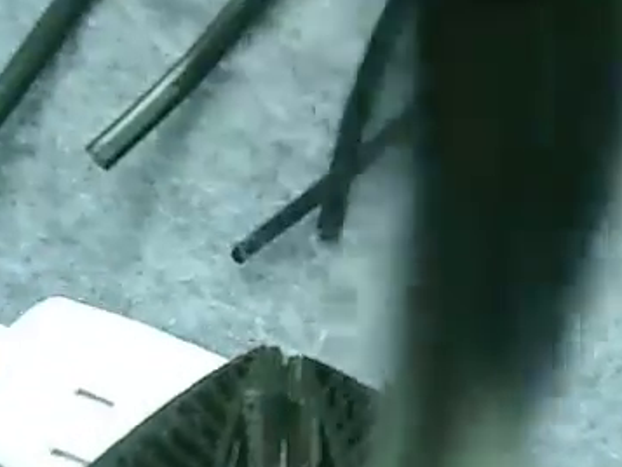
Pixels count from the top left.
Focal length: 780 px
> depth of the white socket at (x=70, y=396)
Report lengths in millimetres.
130
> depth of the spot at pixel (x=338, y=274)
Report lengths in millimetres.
146
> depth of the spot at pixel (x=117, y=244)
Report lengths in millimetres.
151
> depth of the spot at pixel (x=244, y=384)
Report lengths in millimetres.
116
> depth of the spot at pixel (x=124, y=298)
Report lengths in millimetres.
152
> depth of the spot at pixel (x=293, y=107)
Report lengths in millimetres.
142
